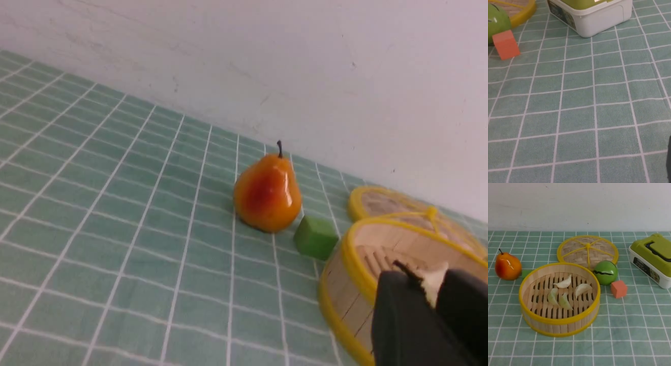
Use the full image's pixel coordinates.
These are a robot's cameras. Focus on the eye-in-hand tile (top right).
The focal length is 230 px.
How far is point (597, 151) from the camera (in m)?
0.257
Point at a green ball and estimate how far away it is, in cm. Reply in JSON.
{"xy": [488, 22], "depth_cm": 42.6}
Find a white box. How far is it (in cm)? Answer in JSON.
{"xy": [592, 17], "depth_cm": 41.6}
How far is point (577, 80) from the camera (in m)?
0.355
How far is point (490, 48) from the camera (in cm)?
46.2
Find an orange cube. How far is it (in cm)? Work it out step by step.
Pixel: (505, 44)
Edges: (500, 32), (511, 57)
Span in the image = √((511 - 500)² + (57 - 32)²) = 27 px
Real span ≈ 4.9 cm
Depth = focal length · real span / span in the image = 230 · 4.9 / 27 = 41.7 cm
